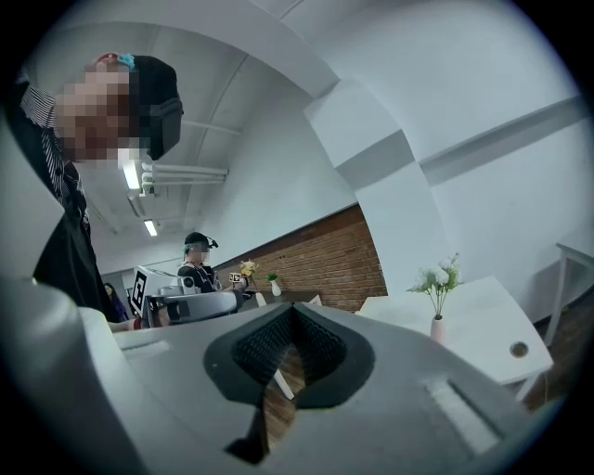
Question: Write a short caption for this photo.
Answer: A fisheye view past a gripper's dark jaws shows people wearing headgear in a white-walled room.

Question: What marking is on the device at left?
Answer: It has a black-and-white square marker pattern on it.

Question: Is distance camera to the surface at (349, 224) smaller than 2 m? Yes or no?
Answer: Yes

Question: Straight-line distance, the surface at (277, 133) to the surface at (288, 251)? Report lengths in m. Round it. Leave out the unit.
Answer: 1.2

Question: Depth reading at the brick wall at (315, 263)? Report lengths in m. Round it. Leave out the unit.
Answer: 1.3

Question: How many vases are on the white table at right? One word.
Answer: One

Question: So how far is the surface at (349, 224) from the brick wall at (315, 263)? Report lengths in m. Round it. Leave out the unit.
Answer: 0.5

